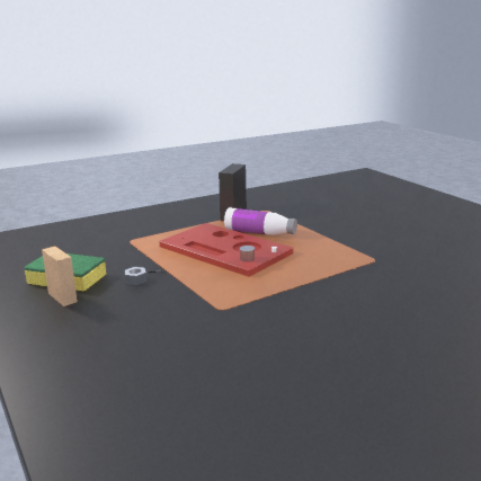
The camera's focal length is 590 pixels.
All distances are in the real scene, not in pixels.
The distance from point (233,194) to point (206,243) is 6.5 inches.
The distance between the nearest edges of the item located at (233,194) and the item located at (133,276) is 11.6 inches.
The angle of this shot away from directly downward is 69 degrees.
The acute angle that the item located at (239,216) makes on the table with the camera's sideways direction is 22 degrees.
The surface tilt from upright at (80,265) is 90 degrees.
